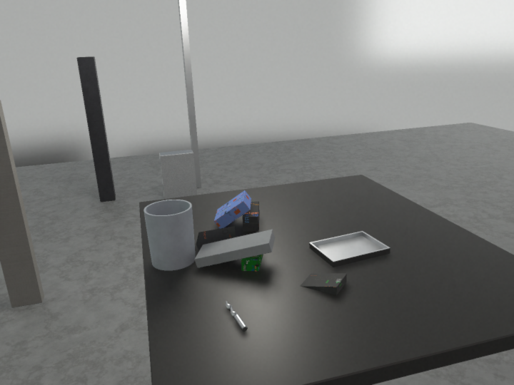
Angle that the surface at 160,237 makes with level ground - 89°
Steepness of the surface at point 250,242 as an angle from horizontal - 14°
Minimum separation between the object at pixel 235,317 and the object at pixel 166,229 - 17.8 cm
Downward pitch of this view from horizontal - 18°
